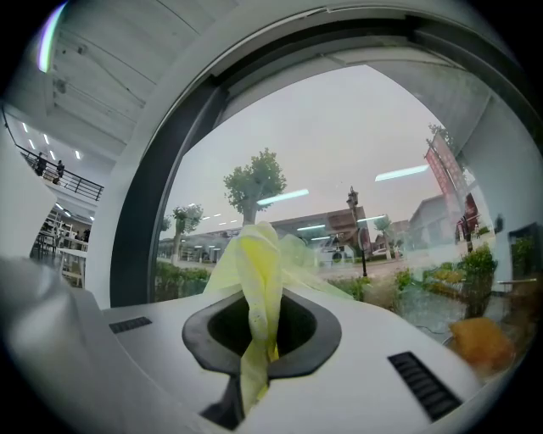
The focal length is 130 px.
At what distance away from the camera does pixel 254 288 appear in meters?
0.088

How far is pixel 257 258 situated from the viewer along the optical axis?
89mm

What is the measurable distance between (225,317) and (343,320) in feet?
0.308

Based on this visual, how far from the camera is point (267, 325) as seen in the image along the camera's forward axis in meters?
0.087

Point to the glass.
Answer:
(339, 161)

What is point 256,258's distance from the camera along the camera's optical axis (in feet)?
0.291

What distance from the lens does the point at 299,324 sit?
3.37 inches

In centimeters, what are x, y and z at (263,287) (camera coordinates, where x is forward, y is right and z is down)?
(8.8, -0.4, 5.2)

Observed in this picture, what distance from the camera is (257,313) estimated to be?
8.7 centimetres

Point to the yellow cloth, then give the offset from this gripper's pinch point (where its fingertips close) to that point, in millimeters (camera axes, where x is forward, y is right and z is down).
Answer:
(254, 288), offset (-19, -4, 0)

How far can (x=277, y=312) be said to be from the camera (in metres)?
0.088

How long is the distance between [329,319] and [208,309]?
97 mm

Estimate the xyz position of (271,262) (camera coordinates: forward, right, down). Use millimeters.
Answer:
(89, 2, 32)

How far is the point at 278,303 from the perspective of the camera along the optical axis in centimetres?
8.8

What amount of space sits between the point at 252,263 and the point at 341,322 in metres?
0.084
